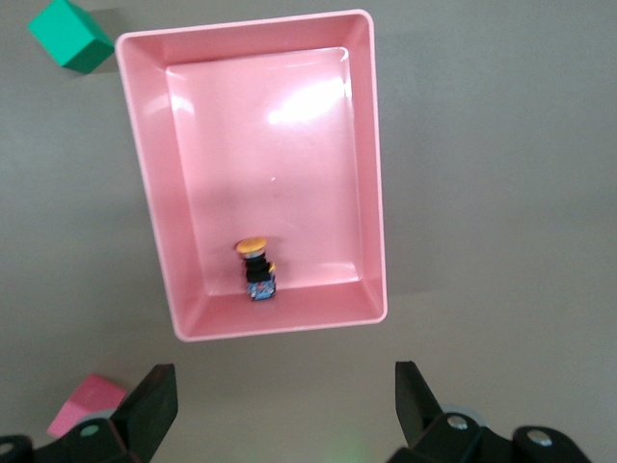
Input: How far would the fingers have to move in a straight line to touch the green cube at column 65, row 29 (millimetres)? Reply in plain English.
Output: The separation between the fingertips and the green cube at column 65, row 29 measures 428 millimetres.
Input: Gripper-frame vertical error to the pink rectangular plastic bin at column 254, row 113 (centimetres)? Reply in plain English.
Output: The up/down move of the end effector in its own frame that lines it up with the pink rectangular plastic bin at column 254, row 113 is 17.1 centimetres up.
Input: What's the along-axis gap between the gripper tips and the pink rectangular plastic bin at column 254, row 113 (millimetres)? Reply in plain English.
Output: The along-axis distance from the fingertips to the pink rectangular plastic bin at column 254, row 113 works out to 315 millimetres.
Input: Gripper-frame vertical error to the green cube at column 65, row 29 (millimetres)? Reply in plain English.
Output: The up/down move of the end effector in its own frame that lines it up with the green cube at column 65, row 29 is 245 millimetres up.
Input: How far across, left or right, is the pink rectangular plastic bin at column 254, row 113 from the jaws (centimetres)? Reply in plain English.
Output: Measured sideways from the fingers, the position of the pink rectangular plastic bin at column 254, row 113 is 5.6 centimetres to the left.
